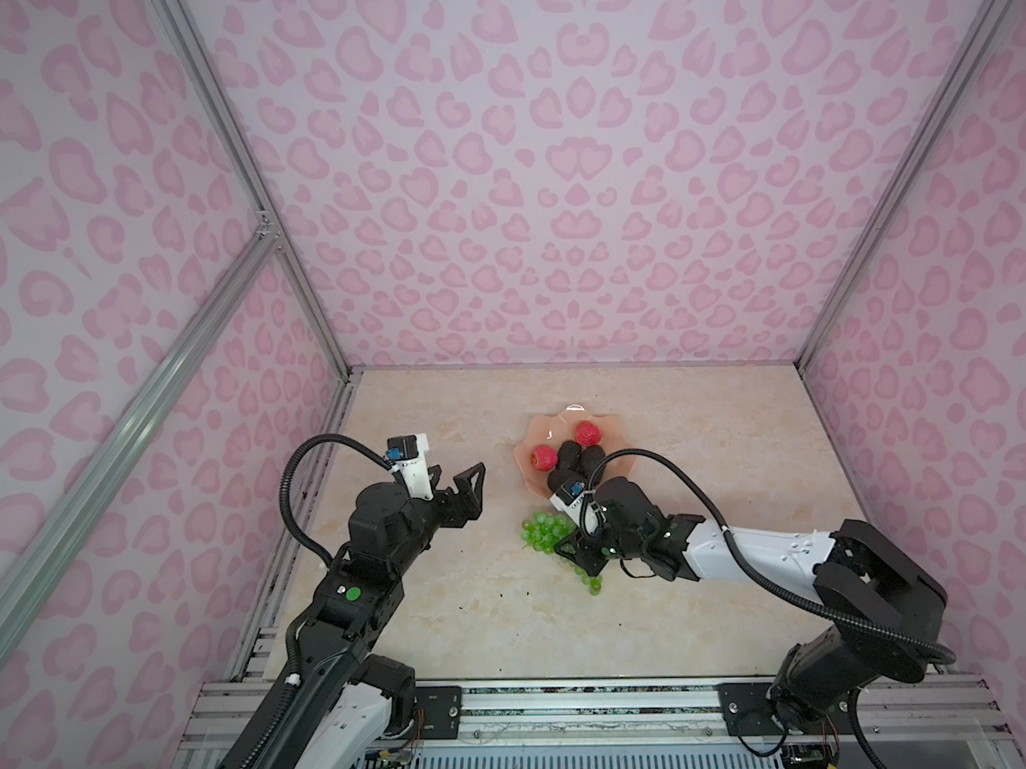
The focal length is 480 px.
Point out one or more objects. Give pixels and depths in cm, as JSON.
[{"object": "aluminium corner frame post", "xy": [185, 35], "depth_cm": 71.3}, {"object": "aluminium base rail", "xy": [435, 724], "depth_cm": 73.4}]
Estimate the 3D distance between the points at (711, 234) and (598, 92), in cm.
35.9
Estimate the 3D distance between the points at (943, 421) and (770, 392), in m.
0.376
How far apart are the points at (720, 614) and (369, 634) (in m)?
0.605
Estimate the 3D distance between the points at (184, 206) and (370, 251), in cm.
32.8
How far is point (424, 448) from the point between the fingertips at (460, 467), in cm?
10.5
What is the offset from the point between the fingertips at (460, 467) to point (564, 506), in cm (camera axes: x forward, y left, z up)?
2.4, -16.3, -6.6
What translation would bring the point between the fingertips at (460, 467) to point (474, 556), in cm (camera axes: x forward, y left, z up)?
16.6, 0.3, -19.0
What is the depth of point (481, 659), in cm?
81.1
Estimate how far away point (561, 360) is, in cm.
126.5
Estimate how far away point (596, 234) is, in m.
0.998
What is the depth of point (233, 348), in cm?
86.9
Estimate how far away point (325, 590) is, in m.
0.537
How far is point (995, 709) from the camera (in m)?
0.751
